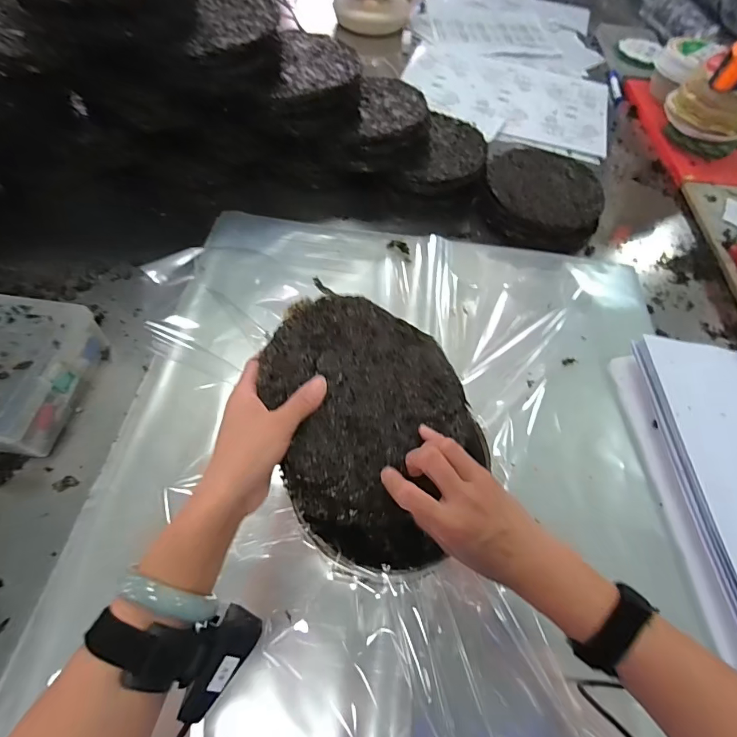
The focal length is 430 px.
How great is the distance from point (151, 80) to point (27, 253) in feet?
1.028

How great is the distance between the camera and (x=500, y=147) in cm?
90.0

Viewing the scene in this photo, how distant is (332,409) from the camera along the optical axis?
389 millimetres

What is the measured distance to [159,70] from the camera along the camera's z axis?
0.564 m

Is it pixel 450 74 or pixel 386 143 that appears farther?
pixel 450 74

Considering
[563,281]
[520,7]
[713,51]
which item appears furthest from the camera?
[520,7]

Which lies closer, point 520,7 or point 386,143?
point 386,143

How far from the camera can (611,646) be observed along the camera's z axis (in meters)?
0.308

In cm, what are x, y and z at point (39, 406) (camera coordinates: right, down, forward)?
(-36.1, 4.2, 49.0)

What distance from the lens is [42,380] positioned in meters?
0.497

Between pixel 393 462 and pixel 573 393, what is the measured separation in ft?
1.089

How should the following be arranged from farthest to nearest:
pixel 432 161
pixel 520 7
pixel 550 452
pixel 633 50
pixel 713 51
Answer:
pixel 520 7, pixel 633 50, pixel 713 51, pixel 432 161, pixel 550 452

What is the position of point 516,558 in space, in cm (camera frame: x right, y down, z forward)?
(11.5, 14.6, 32.8)

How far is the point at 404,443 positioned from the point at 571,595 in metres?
0.177

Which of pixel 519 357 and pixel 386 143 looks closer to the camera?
pixel 519 357

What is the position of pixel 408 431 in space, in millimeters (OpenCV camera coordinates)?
(39, 60, 407)

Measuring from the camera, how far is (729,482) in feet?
1.666

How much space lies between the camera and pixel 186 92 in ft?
1.928

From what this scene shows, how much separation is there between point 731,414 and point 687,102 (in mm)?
666

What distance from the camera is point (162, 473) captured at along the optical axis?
0.523 metres

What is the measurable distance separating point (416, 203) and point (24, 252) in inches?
24.24

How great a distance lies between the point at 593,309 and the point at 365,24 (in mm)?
993

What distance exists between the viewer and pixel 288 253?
27.62 inches
